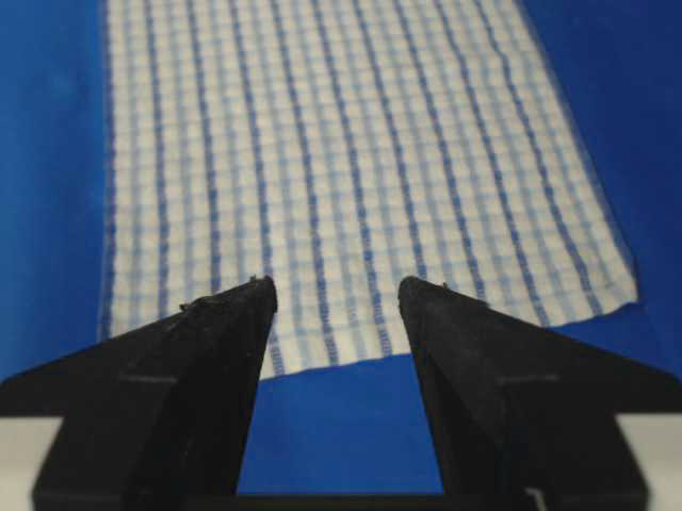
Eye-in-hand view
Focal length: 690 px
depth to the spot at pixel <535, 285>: 14.0 inches.
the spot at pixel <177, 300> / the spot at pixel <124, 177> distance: 3.2 inches.
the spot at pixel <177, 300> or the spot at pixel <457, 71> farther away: The spot at pixel <457, 71>.
